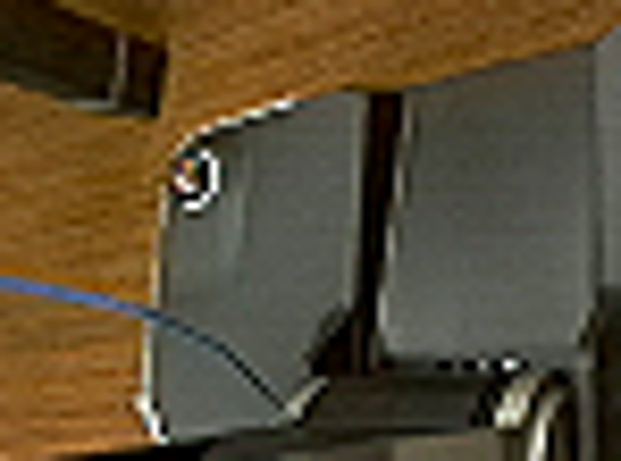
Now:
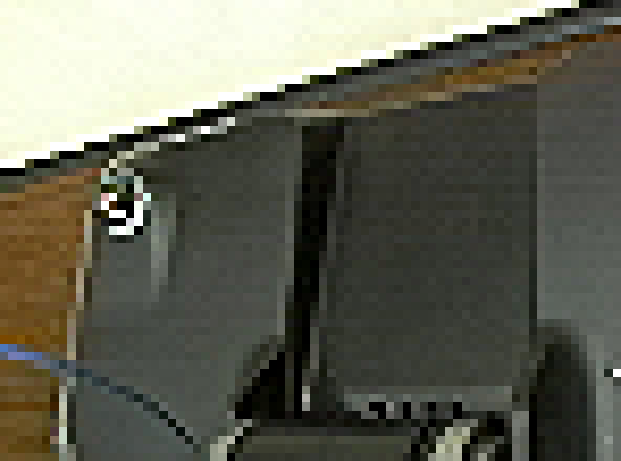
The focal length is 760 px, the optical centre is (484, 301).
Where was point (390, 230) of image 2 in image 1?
[452, 197]
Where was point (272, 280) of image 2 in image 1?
[340, 248]
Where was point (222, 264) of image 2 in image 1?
[292, 233]
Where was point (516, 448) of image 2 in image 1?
[581, 399]
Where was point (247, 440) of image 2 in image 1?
[322, 397]
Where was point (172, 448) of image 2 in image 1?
[250, 409]
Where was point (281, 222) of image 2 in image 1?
[347, 191]
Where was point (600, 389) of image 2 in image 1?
out of view
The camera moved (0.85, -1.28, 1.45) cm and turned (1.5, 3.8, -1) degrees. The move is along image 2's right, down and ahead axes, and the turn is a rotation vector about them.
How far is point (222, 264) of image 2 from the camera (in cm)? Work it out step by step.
Same point in image 1: (292, 233)
Lens distortion: small
Corrected for the turn = (292, 233) rotated by (-1.5, -3.8, 1) degrees = (239, 248)
Shift in x = 239 - 222 = 17 px
Pixels from centre = 239 - 484 = -245 px
Depth = (focal length * move right - pixels from centre * move ahead) / shift = (760 * 0.85 - (-245) * 1.45) / 17 = (646 - (-355.25)) / 17 = 1001.25 / 17 = 58.9 cm
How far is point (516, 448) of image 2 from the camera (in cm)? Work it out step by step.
Same point in image 1: (581, 399)
Lens distortion: small
Corrected for the turn = (581, 399) rotated by (-1.5, -3.8, 1) degrees = (529, 420)
Shift in y = 420 - 448 = -28 px
Pixels from centre = 420 - 301 = 119 px
Depth = (focal length * move down - pixels from centre * move ahead) / shift = (760 * (-1.28) - 119 * 1.45) / (-28) = (-972.8 - 172.55) / (-28) = -1145.35 / (-28) = 40.9 cm
